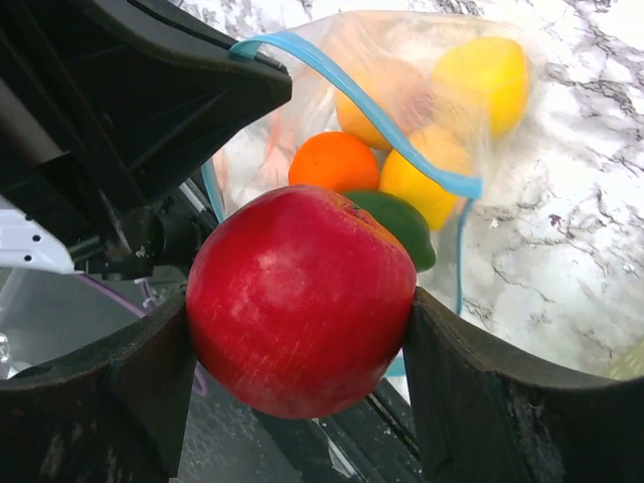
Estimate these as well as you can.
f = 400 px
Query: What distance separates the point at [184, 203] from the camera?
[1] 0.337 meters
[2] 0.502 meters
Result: 2
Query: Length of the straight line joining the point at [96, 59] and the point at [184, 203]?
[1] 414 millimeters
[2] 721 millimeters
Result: 1
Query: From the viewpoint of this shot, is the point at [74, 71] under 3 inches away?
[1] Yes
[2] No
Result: 2
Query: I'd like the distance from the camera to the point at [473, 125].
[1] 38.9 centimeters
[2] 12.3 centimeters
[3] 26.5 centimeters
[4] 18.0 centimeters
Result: 3
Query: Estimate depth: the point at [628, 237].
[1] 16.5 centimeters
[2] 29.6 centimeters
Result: 2
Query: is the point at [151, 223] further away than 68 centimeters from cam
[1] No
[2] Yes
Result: 1
